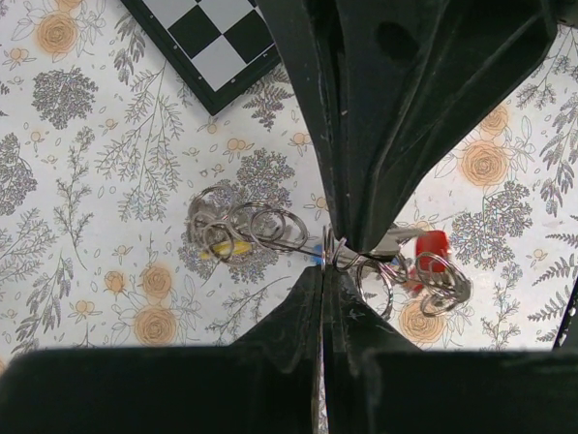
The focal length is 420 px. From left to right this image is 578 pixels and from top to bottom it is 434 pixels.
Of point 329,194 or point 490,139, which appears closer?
point 329,194

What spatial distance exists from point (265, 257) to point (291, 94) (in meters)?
0.15

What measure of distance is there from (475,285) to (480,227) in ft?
0.17

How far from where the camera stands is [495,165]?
347mm

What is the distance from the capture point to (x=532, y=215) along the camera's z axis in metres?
0.34

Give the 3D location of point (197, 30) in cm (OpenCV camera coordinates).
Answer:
(-7.9, -16.2, 37.3)

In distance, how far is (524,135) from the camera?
34.5 centimetres

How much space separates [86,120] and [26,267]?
0.482 feet

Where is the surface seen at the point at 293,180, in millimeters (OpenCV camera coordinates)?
(5, -32, 374)

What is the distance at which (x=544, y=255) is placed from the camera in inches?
13.27

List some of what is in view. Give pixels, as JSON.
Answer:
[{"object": "keyring", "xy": [247, 229]}]

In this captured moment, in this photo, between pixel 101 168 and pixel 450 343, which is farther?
pixel 101 168

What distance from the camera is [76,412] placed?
32 millimetres

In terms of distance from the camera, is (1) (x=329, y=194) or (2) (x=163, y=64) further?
(2) (x=163, y=64)

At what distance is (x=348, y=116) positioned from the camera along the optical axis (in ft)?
0.29

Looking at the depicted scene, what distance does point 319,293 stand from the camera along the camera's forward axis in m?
0.11

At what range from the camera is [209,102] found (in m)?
0.37

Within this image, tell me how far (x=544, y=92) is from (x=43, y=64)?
461mm
